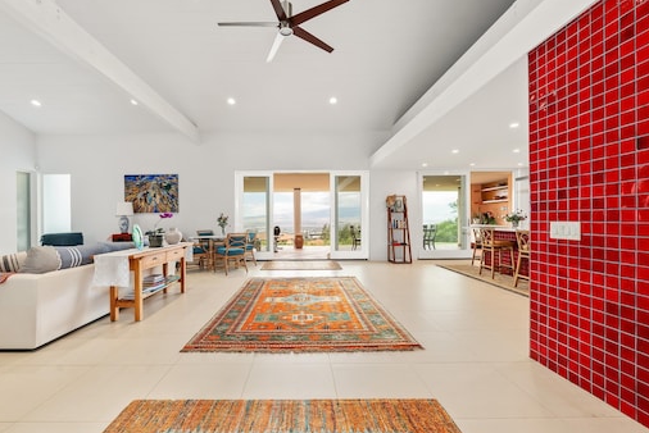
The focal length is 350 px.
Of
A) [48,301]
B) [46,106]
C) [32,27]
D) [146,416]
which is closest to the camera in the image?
[146,416]

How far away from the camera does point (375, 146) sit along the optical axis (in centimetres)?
868

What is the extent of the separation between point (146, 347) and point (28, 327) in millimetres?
926

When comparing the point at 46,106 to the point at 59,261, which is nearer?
the point at 59,261

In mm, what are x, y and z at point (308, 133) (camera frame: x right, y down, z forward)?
(-424, -2049, 8631)

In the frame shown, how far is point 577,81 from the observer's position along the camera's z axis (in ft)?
7.47

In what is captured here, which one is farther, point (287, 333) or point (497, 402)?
point (287, 333)

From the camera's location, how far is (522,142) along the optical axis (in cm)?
628

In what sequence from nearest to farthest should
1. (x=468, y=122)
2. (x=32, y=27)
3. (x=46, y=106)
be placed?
(x=32, y=27)
(x=468, y=122)
(x=46, y=106)

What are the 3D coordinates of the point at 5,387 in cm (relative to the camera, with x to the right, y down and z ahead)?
(-203, 109, 204)

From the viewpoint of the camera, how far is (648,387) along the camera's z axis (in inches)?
71.5

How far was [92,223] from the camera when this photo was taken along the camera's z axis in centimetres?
818

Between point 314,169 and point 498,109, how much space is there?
16.1ft

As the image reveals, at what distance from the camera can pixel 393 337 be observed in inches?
119

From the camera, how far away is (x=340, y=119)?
8.06 metres

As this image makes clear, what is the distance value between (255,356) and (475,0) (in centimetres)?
531

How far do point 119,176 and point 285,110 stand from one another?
446cm

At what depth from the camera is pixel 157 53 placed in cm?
554

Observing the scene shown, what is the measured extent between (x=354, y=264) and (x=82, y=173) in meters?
7.03

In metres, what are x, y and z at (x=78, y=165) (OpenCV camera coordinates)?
(-6.09, -1.25, 8.19)

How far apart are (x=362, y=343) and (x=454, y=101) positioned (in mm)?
2993

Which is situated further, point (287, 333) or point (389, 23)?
point (389, 23)

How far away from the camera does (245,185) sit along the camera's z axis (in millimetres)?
8844
